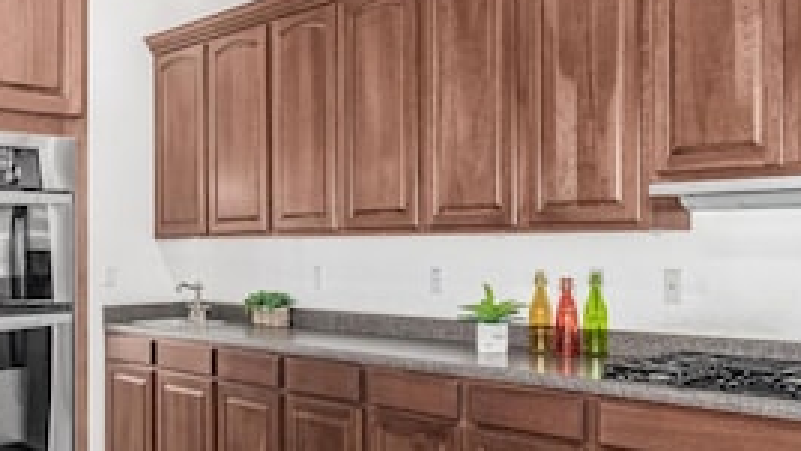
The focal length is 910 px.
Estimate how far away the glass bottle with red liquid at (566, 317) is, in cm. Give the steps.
Edge pixels: (566, 275), (566, 359)
Real size ≈ 31.5 cm
Size in the image = 359 − 275 = 84 px
Depth = focal length × real size / size in the image = 910 × 31.5 / 84 = 341.2 cm
